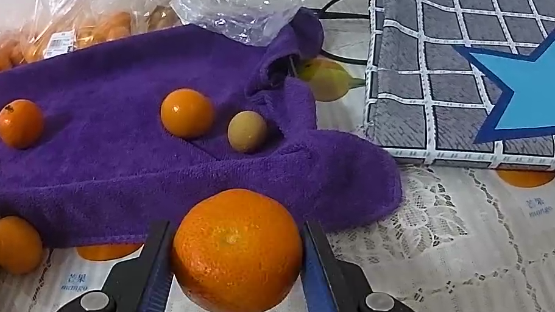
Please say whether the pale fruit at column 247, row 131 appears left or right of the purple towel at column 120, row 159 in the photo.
right
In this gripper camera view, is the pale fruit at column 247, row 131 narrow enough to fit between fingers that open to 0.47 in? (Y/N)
N
